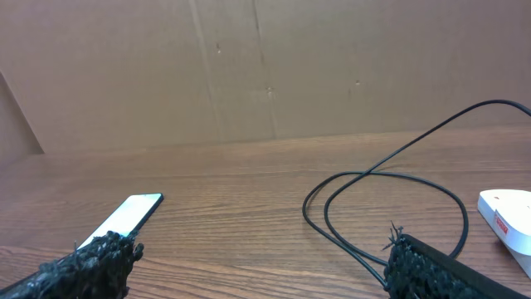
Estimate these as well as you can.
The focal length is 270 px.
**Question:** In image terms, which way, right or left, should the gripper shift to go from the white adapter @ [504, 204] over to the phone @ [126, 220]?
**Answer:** Left

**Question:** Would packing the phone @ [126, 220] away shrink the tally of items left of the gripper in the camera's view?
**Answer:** Yes

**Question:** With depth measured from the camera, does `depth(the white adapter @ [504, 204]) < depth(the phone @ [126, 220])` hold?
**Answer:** Yes

